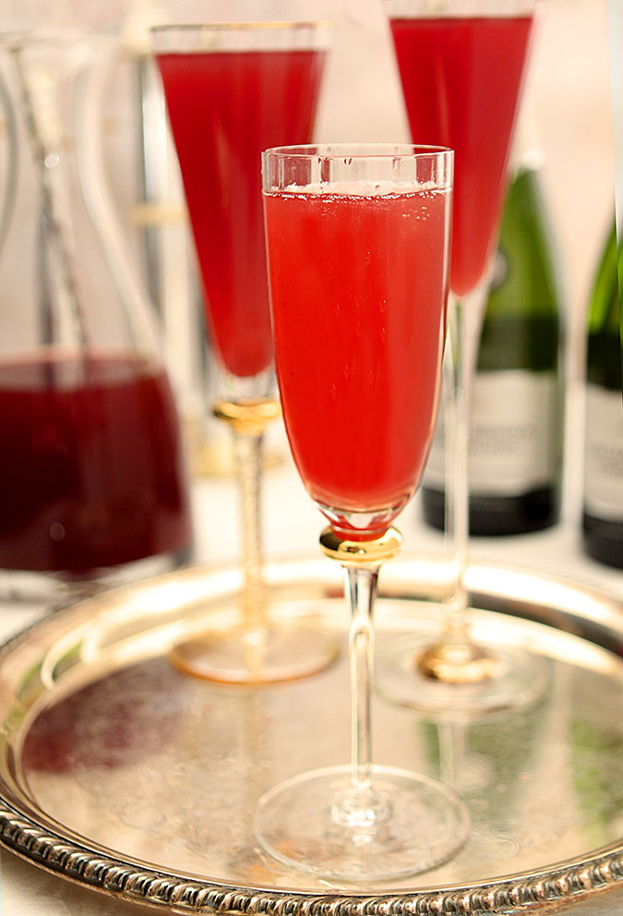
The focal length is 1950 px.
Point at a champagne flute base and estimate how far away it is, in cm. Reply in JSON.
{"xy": [361, 833], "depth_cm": 69.6}
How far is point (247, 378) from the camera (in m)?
0.823
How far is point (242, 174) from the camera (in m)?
0.779
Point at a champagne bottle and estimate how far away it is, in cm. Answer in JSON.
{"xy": [513, 381], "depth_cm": 98.7}
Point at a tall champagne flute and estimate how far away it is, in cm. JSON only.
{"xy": [360, 455], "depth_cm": 65.5}
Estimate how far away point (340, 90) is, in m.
1.283
